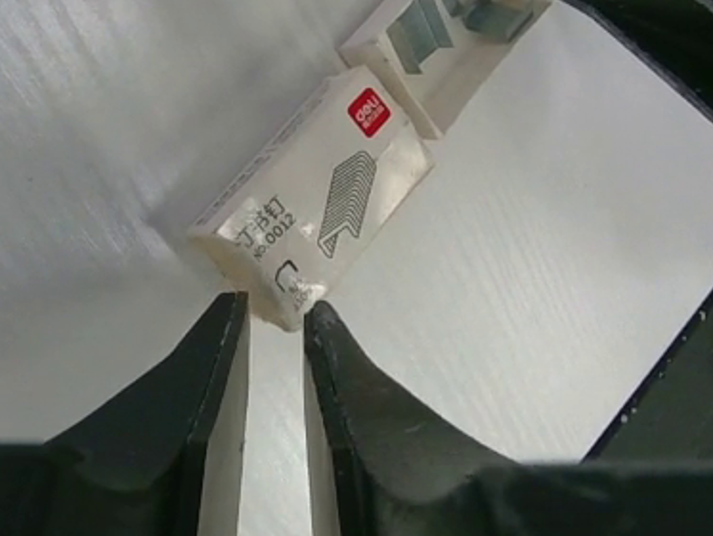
Between point (236,383) and point (335,209), the one that lies farther from the camera is point (335,209).
Comparing how far point (666,320) and point (123,278) are from the camera, the farther is point (666,320).
The staple box @ (316,200) and point (123,278) sit about 4.3 cm from each other.
From where the picture was taken, the staple box @ (316,200) is about 15.6 cm away.
From the viewpoint of this photo, point (43,259) is 13.7 cm away.
